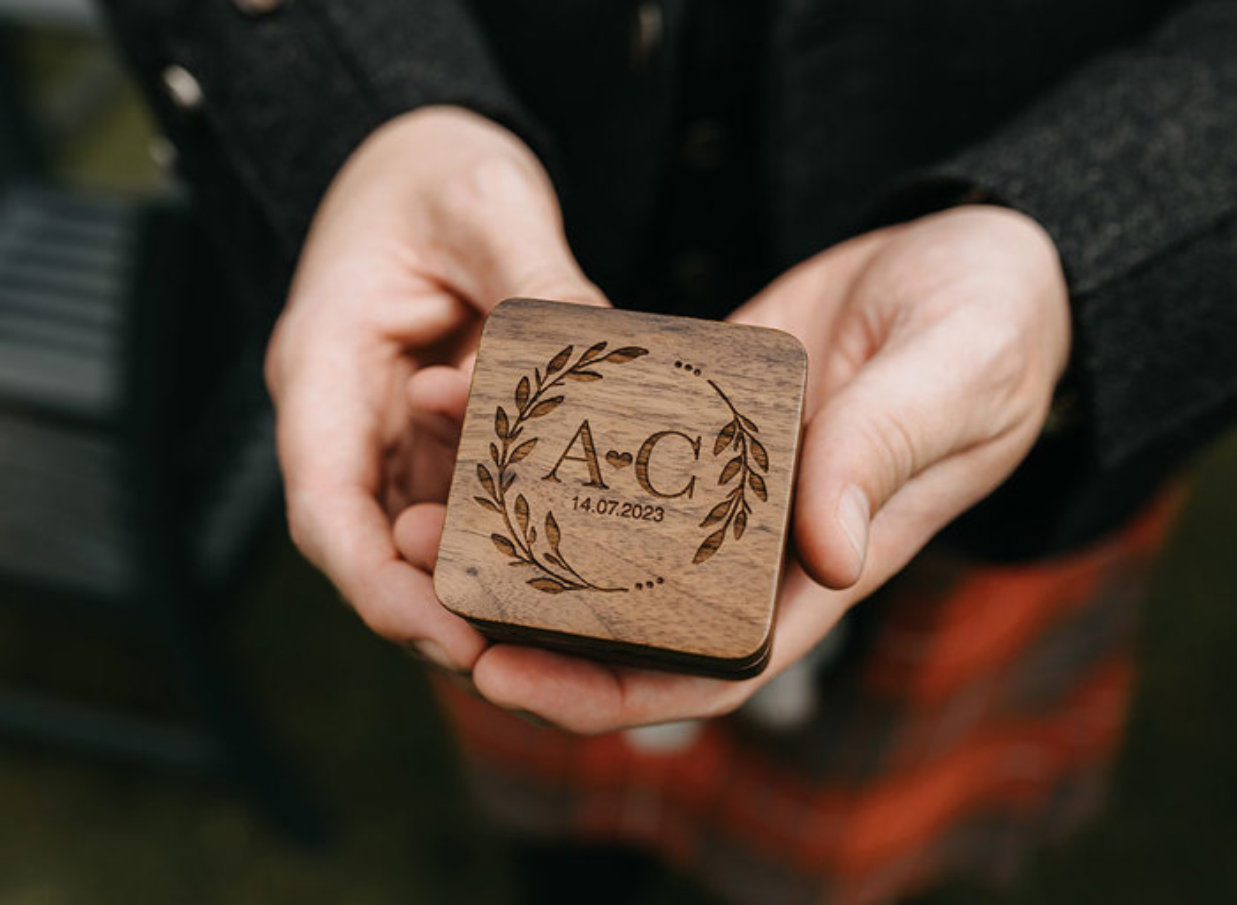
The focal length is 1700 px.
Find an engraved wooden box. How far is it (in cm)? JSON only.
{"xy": [626, 486], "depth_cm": 29.1}
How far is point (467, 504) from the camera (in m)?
0.29
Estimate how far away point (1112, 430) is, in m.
0.33
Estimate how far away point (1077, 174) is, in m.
0.33
